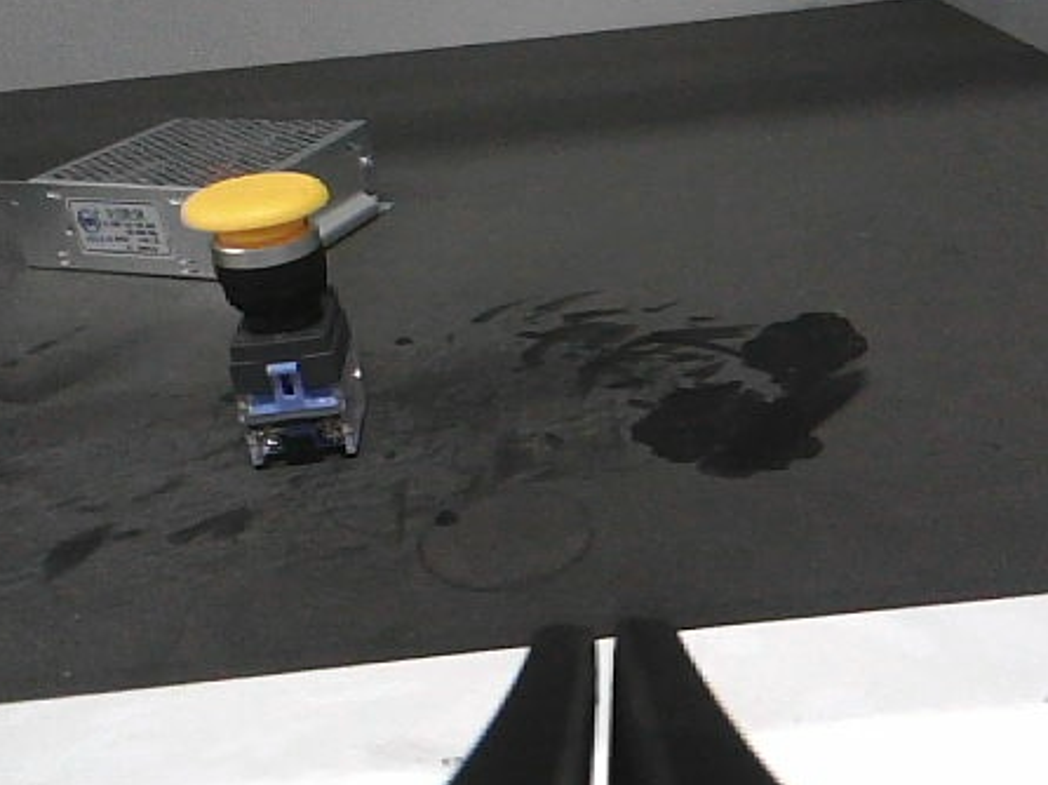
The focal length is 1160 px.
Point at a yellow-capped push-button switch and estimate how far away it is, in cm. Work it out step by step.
Position in the image: (254, 210)
Endpoints: (182, 210), (316, 210)
Span in the image = 316 - 182 = 134 px
Physical span ~ 3.4 cm
Depth = focal length * physical span / span in the image = 1160 * 3.4 / 134 = 29.4 cm
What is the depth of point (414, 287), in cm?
45.2
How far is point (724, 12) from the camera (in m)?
0.886
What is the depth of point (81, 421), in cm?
37.5
